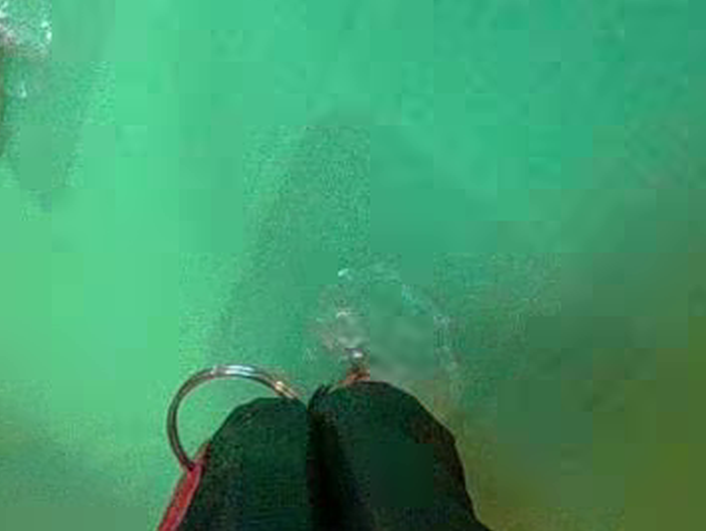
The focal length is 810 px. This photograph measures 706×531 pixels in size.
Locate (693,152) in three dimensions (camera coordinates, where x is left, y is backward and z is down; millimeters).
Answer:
(-32, -83, -11)

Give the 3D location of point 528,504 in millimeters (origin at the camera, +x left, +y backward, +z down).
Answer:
(-21, -99, 29)

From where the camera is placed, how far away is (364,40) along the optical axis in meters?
0.105

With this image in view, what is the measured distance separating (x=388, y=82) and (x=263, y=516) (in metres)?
0.058

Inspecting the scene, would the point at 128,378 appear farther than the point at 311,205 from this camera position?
Yes

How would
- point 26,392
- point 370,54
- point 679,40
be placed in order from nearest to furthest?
point 679,40 < point 370,54 < point 26,392

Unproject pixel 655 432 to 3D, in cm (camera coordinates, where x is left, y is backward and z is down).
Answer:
(-3.2, -8.9, 1.8)

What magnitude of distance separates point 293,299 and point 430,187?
0.028m

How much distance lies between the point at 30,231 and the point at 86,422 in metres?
0.042

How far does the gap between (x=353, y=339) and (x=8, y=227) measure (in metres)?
0.097

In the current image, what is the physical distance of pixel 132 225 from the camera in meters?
0.140

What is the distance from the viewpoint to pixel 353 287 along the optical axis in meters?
0.111

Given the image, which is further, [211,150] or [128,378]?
[128,378]

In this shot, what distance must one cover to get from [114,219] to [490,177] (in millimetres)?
76

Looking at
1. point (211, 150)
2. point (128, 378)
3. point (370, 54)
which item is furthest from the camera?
point (128, 378)

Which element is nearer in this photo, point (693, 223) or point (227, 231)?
point (693, 223)

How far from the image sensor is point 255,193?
4.73 inches

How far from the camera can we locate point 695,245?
8.4 centimetres

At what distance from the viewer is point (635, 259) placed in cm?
8.8

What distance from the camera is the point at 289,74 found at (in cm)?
11.3

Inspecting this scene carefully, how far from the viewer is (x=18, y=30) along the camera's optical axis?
154 mm

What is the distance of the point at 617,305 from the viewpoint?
89 mm
